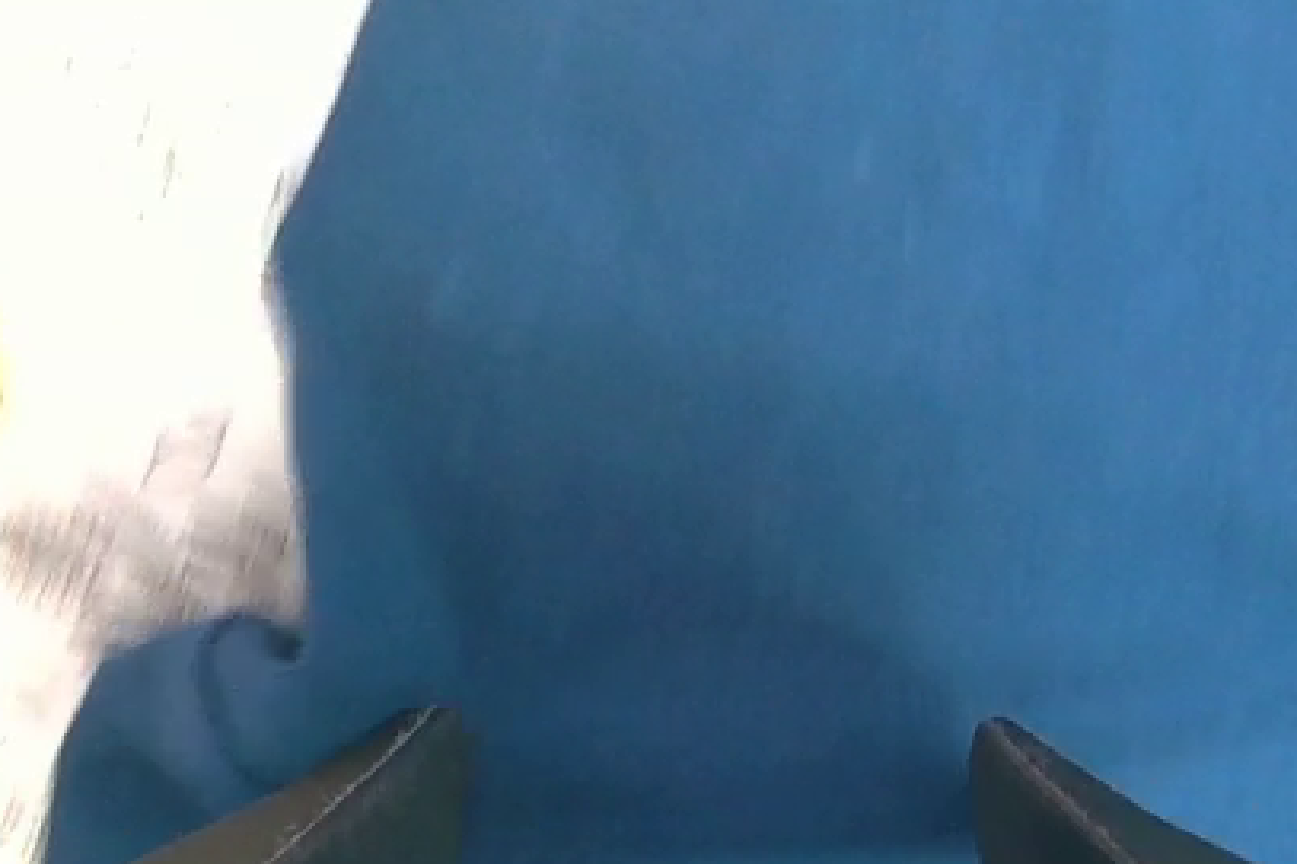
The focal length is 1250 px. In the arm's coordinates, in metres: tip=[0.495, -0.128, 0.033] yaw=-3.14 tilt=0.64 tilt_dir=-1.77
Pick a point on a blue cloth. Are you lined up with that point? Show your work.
Blue cloth: pixel (1062, 294)
Going straight down, the gripper lands at: (701, 730)
Gap right in the picture ≈ 0.042 m
Gap up in the picture ≈ 0.052 m
Picture right, in the arm's axes = (cos(yaw), sin(yaw)) = (cos(-3.14), sin(-3.14)) = (-1.000, -0.002)
Picture up, in the arm's axes = (-sin(yaw), cos(yaw)) = (0.002, -1.000)
Move = gap right * picture right + gap up * picture up = 0.042 * (-1.000, -0.002) + 0.052 * (0.002, -1.000) = (-0.042, -0.052) m
New position = tip + move = (0.495, -0.128) + (-0.042, -0.052) = (0.453, -0.180) m
Length of the move = sqrt((-0.042)^2 + (-0.052)^2) = 0.067 m
Lined up (within 0.02 m)? 0.067 >= 0.02, so no
